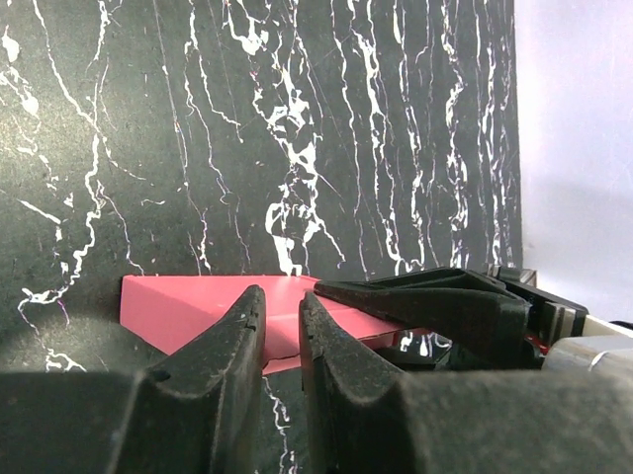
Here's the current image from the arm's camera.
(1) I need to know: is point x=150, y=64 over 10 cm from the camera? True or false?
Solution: true
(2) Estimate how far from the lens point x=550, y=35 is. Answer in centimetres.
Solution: From where the picture was taken, point x=550, y=35 is about 64.2 cm away.
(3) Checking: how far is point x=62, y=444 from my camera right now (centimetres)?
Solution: The distance between the lens and point x=62, y=444 is 2.9 cm.
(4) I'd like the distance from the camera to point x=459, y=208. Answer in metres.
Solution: The distance from the camera to point x=459, y=208 is 0.506 m.
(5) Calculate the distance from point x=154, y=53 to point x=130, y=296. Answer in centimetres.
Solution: The vector from point x=154, y=53 to point x=130, y=296 has a length of 12.1 cm.
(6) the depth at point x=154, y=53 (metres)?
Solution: In camera coordinates, point x=154, y=53 has a depth of 0.209 m.
